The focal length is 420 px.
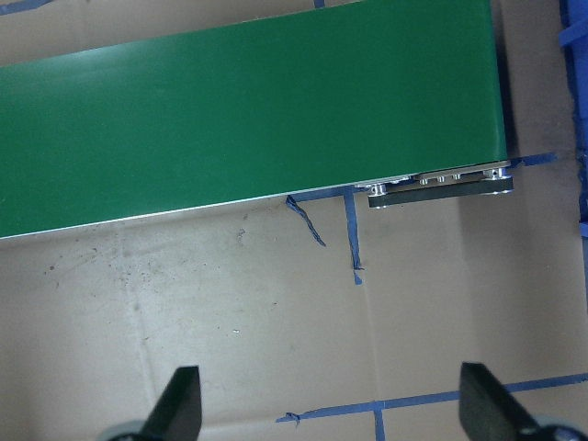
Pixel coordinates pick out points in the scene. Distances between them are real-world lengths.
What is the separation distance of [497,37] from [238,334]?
0.41m

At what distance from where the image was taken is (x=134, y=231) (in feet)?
1.50

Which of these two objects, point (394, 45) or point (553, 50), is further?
point (553, 50)

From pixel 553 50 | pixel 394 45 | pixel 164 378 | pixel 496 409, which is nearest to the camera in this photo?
pixel 496 409

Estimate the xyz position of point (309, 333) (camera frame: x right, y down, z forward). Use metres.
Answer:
(0.010, 0.127, 0.462)

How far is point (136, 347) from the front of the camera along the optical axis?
0.47m

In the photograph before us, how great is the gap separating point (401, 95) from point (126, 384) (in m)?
0.42

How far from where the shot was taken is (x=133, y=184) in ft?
1.24

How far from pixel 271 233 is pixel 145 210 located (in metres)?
0.13

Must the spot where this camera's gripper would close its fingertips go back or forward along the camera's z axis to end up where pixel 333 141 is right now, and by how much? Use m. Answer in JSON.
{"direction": "forward", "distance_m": 0.207}

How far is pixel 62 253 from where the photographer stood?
46.3 cm

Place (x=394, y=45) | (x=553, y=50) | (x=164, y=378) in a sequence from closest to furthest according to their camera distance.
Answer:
(x=394, y=45) → (x=553, y=50) → (x=164, y=378)

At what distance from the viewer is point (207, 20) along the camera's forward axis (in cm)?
43.1

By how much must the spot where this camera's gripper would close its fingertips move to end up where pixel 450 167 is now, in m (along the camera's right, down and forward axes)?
(0.118, -0.103, 0.203)

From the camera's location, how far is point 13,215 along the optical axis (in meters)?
0.39

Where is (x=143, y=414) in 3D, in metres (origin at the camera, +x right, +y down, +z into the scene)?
(-0.176, 0.223, 0.479)

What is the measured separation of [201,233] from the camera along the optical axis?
0.46 m

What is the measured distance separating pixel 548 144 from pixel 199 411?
0.43 metres

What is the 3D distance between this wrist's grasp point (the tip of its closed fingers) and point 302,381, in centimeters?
33.1

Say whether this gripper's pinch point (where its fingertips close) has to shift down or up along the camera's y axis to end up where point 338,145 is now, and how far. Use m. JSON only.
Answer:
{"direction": "up", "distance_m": 0.122}

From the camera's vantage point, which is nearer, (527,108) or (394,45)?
(394,45)

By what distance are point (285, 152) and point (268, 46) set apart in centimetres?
9.1

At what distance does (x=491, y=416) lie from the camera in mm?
121

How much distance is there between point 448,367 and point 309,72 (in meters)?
0.34

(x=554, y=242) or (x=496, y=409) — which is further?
(x=554, y=242)

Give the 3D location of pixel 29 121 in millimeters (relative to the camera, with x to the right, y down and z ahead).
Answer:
(-241, -86, 378)

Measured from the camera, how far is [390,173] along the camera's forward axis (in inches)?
14.39
